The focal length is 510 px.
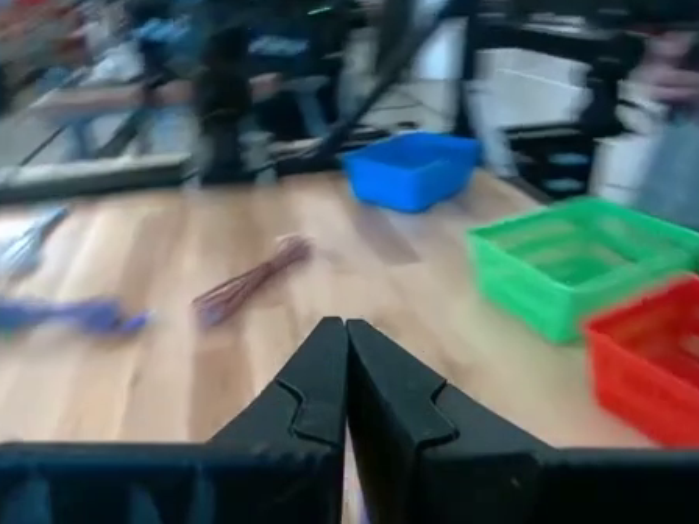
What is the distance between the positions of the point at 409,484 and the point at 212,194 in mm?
672

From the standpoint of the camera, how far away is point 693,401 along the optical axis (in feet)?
0.886

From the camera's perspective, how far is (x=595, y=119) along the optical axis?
85.5 centimetres

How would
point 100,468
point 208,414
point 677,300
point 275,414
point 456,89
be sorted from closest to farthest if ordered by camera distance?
point 100,468
point 275,414
point 208,414
point 677,300
point 456,89

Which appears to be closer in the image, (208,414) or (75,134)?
(208,414)

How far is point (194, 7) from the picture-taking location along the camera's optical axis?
0.509 metres

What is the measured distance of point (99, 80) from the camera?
1.816 m

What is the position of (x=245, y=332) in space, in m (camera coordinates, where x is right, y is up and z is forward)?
(-0.085, -0.058, 0.405)

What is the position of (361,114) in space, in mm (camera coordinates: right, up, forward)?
(15, 216, 745)

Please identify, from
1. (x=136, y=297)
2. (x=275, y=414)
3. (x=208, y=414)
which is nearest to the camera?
(x=275, y=414)

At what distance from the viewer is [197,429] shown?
31.5 cm

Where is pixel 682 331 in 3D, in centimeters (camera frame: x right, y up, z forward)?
(22.7, -4.8, 36.6)

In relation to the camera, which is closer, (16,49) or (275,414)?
(275,414)

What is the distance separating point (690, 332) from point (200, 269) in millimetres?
409

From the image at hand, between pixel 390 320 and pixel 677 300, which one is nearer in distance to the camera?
pixel 677 300

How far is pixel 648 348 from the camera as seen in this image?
1.170ft

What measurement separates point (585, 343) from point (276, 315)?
0.783 ft

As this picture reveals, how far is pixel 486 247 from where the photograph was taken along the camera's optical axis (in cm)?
41.8

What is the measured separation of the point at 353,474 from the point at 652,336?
0.731ft

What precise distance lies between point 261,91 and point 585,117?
53.9 centimetres

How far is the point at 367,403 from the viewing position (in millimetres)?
86

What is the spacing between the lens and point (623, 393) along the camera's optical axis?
0.311 meters

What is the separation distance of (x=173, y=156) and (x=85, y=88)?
123.4cm
